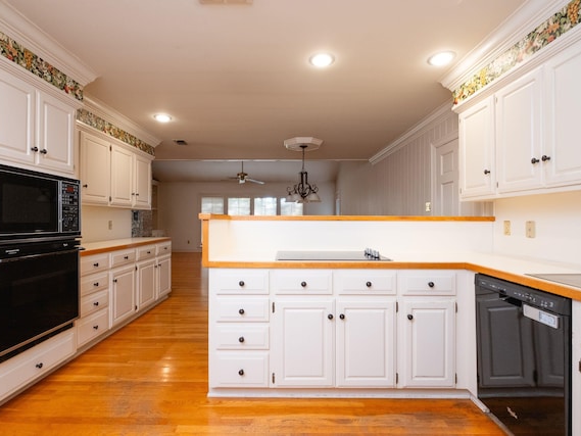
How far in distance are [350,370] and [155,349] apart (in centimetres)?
172

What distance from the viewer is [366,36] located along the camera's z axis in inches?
81.0

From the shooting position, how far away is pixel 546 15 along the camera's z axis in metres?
1.71

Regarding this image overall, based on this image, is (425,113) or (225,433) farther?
(425,113)

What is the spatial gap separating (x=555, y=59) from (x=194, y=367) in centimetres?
294

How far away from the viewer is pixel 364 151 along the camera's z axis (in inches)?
216

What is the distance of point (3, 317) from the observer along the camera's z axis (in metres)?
1.74

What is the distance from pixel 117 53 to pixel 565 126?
2766 mm

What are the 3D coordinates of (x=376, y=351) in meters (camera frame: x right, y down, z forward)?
(0.51, 0.80, 1.90)

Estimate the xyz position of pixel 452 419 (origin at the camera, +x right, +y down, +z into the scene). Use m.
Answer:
(0.90, 1.12, 1.77)

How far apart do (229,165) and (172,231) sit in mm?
3227

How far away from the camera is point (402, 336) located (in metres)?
1.89

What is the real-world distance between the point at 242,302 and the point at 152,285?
238 centimetres

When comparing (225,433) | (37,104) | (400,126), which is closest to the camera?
(225,433)

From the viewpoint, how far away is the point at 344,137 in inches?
180

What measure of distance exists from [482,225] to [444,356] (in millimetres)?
1098

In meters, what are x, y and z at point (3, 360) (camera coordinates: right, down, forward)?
(-1.64, 0.81, 1.77)

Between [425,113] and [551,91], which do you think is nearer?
[551,91]

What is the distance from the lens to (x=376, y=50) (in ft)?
7.34

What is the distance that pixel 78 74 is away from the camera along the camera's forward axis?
2.38 metres

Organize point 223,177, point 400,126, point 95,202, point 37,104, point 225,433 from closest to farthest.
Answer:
point 225,433 → point 37,104 → point 95,202 → point 400,126 → point 223,177

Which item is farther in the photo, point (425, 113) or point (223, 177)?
point (223, 177)

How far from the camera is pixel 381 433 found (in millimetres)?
1645
